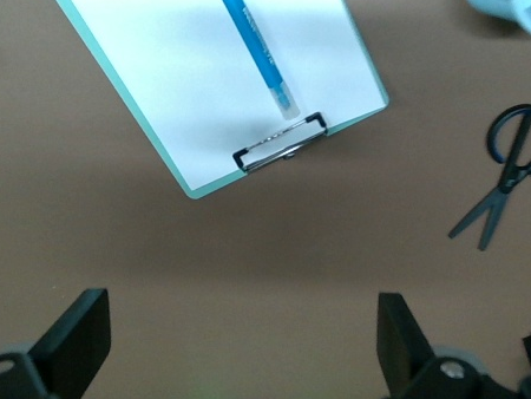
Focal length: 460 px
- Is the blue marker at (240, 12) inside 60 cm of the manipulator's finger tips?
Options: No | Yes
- Yes
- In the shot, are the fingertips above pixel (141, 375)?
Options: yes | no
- yes
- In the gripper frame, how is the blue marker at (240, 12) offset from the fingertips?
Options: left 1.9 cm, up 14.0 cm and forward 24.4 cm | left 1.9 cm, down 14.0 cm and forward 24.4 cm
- left 1.9 cm, up 14.0 cm and forward 24.4 cm
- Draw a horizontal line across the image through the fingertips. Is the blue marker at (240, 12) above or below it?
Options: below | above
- above
